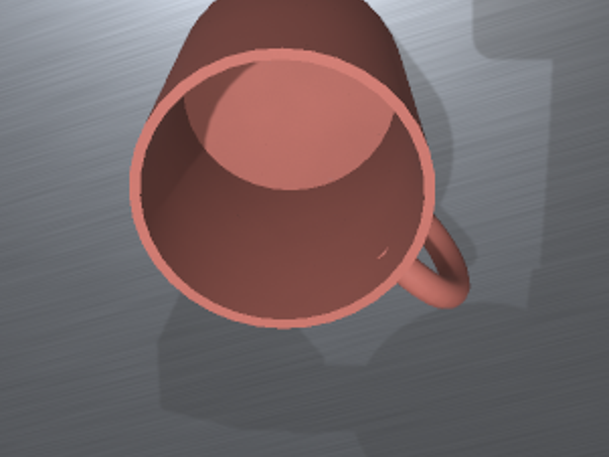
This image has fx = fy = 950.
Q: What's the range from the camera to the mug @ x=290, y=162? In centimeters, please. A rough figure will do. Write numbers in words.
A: thirty-six centimetres
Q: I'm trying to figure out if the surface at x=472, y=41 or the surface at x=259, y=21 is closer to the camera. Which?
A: the surface at x=259, y=21
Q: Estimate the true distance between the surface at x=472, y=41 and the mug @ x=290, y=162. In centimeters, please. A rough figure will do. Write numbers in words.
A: eight centimetres
